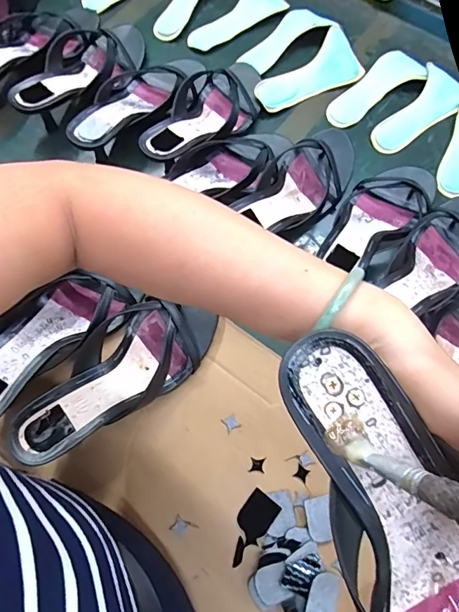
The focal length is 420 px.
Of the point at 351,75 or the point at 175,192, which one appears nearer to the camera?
the point at 175,192

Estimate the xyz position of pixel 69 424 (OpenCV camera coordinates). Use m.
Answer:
(-0.144, 0.106, 0.380)

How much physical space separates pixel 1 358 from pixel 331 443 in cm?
32.5

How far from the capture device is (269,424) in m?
0.43

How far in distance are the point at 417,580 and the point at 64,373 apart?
1.051 ft

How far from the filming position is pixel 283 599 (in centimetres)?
37.3

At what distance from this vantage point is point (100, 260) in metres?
0.26

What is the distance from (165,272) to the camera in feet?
0.82

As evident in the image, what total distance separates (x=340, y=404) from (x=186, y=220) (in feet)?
0.44

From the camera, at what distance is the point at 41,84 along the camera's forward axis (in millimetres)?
557

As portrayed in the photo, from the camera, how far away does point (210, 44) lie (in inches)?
26.37

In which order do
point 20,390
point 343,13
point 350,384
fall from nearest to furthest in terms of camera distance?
point 350,384 → point 20,390 → point 343,13

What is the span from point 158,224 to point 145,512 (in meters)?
0.29

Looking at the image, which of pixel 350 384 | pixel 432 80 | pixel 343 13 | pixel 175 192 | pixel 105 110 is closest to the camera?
pixel 350 384

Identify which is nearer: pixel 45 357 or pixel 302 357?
pixel 302 357

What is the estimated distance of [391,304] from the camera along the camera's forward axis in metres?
0.23

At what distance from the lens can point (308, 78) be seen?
0.63 meters

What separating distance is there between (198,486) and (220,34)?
26.09 inches

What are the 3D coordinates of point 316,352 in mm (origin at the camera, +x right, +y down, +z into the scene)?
(48, 26, 232)

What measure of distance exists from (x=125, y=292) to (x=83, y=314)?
0.06 metres

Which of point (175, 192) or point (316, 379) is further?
point (175, 192)

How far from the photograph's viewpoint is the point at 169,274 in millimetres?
251

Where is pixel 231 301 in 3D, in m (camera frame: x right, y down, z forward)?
(0.001, -0.003, 0.252)
